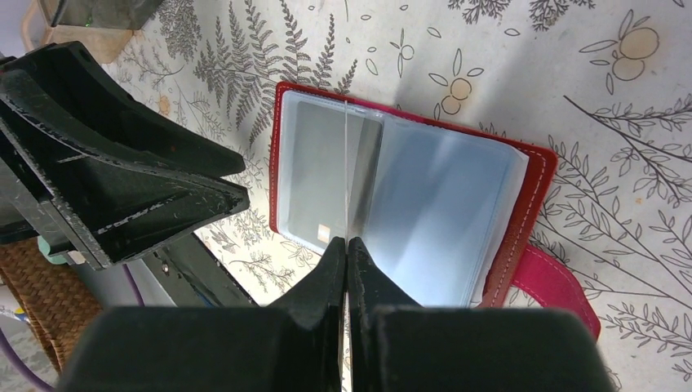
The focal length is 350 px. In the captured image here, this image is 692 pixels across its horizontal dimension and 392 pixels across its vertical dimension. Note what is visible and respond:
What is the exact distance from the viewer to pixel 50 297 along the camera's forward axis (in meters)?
0.606

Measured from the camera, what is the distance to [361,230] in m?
0.198

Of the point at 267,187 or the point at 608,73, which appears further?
the point at 267,187

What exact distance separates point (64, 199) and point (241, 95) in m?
0.125

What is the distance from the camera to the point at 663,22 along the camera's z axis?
11.1 centimetres

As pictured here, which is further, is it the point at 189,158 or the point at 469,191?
the point at 189,158

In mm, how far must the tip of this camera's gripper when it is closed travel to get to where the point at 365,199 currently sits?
46

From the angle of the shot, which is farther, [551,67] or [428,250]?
[428,250]

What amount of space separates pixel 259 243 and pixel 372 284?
20.5cm

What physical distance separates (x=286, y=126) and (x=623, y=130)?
15.9cm

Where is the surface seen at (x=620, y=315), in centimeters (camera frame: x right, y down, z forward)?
(10.7, 4.6, 13.8)

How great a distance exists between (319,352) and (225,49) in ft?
0.808

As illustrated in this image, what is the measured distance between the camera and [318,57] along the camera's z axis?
19.7 centimetres

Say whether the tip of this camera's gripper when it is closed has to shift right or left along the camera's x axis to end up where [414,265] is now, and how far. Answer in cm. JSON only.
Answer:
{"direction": "right", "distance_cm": 3.4}

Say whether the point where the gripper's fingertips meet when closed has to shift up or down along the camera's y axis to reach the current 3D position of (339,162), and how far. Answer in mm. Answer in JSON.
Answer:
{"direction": "up", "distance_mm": 39}

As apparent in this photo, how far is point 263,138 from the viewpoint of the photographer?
24.3cm

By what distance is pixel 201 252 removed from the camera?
0.343 m

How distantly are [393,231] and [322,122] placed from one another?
2.80 inches

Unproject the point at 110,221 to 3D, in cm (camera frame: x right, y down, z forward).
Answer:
(-12.6, 1.1, 18.5)

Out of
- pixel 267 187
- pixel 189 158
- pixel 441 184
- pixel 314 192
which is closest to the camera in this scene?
pixel 441 184

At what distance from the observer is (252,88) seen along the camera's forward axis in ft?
0.782

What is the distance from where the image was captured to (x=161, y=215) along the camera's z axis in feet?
0.658

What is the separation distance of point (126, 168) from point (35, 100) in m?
0.043

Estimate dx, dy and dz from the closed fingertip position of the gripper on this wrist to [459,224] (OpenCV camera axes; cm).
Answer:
(5.1, -0.7, 1.1)

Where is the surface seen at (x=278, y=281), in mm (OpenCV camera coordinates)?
(-56, 64, 277)

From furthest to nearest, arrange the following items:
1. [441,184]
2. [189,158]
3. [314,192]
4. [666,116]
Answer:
1. [189,158]
2. [314,192]
3. [441,184]
4. [666,116]

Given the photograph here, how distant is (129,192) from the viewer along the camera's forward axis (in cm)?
18.8
